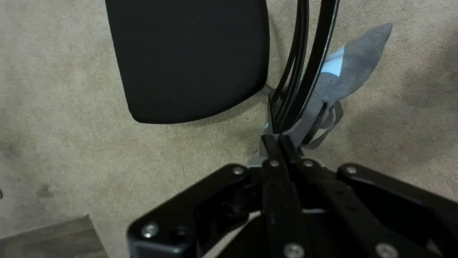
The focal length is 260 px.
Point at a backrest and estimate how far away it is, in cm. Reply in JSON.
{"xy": [191, 44], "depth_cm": 66.3}
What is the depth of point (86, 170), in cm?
154.6
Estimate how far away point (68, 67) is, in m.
1.397
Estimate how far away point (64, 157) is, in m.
1.571
